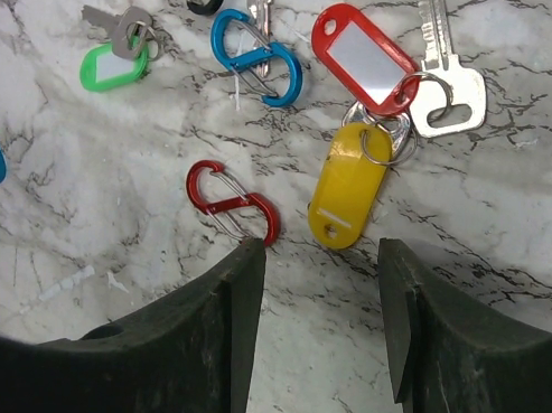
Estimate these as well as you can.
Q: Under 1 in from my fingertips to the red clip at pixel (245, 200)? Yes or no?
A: No.
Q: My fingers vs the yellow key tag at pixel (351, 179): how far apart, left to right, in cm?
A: Just about 1.1 cm right.
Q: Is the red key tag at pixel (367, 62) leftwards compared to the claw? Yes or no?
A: No.
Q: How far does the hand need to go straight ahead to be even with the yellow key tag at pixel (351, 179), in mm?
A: Around 21 mm forward.
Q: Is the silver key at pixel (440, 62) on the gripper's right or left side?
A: Right!
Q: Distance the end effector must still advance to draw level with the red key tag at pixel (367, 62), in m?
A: 0.052 m.
